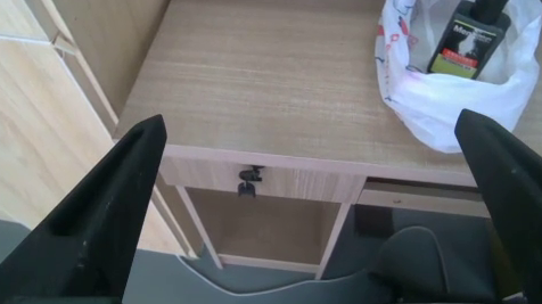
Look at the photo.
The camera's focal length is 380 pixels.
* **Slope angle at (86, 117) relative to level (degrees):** 89 deg
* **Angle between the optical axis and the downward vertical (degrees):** 32 deg
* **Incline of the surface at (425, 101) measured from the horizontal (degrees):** 81 deg
